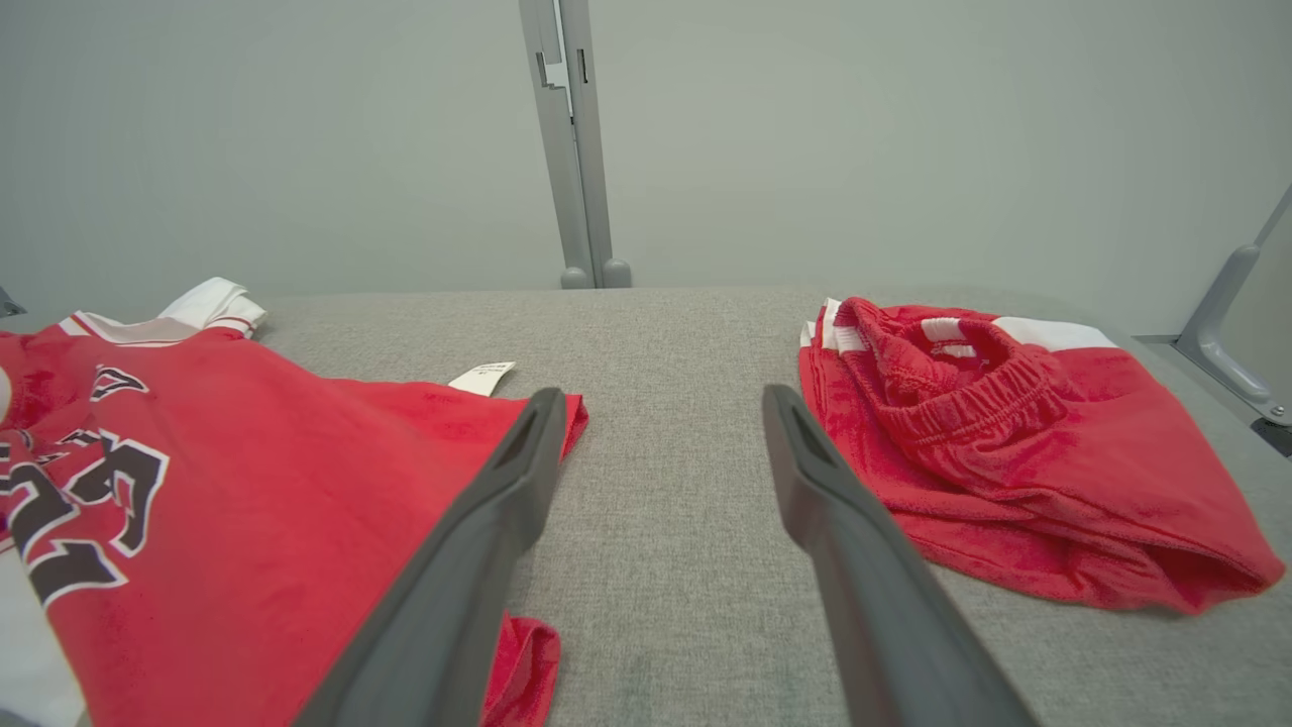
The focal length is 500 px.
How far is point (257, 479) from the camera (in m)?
0.192
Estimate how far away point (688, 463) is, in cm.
22.6
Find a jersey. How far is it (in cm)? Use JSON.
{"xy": [263, 476], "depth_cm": 19.4}
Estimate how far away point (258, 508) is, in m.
0.181
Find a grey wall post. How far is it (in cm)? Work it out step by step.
Position in the image: (564, 142)
Opposite edges: (544, 148), (600, 139)
Size in pixels = √((600 − 544)² + (148 − 139)²) = 57 px
Physical size ≈ 7.0 cm
Depth = focal length × physical size ÷ size in pixels = 500 × 7.0 ÷ 57 = 61.4 cm
